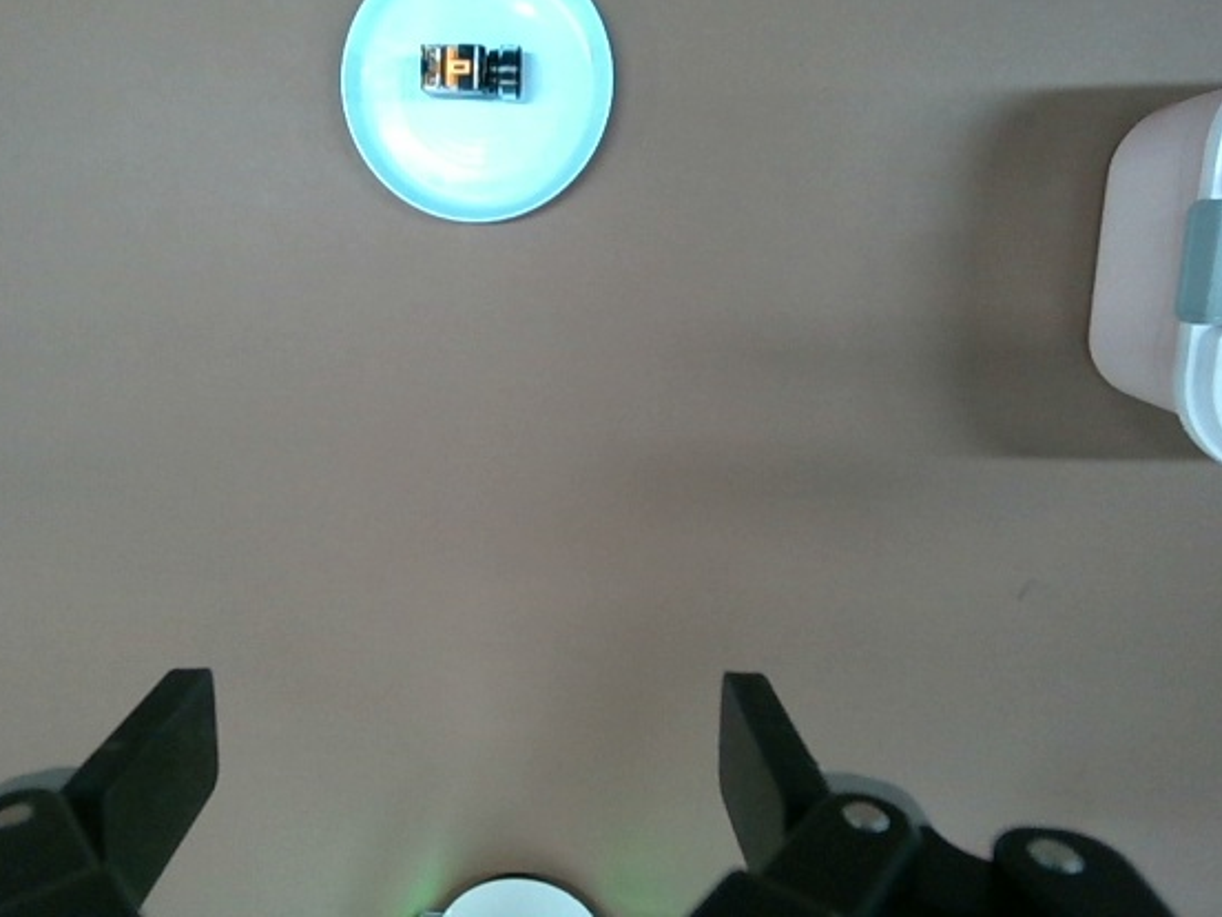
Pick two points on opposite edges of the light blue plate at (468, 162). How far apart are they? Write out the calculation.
True size ≈ 18.5 cm
Edge pixels: (342, 78), (612, 78)
Size in the image = 612 - 342 = 270 px
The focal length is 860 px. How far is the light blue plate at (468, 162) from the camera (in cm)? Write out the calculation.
Depth = focal length * true size / size in the image = 860 * 18.5 / 270 = 58.9 cm
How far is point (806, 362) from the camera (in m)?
0.62
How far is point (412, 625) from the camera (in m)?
0.68
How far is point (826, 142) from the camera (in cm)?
59.1
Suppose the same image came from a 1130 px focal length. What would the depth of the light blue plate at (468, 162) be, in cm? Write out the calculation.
Depth = focal length * true size / size in the image = 1130 * 18.5 / 270 = 77.4 cm
